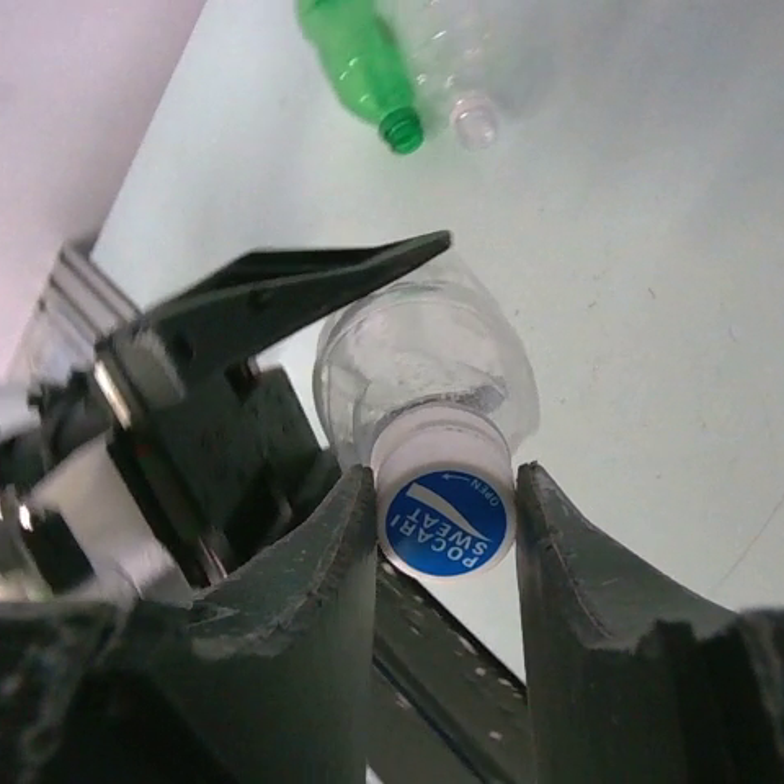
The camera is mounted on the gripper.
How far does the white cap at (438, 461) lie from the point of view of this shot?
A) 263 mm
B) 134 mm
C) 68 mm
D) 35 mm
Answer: B
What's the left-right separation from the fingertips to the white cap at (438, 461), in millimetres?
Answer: 2 mm to the left.
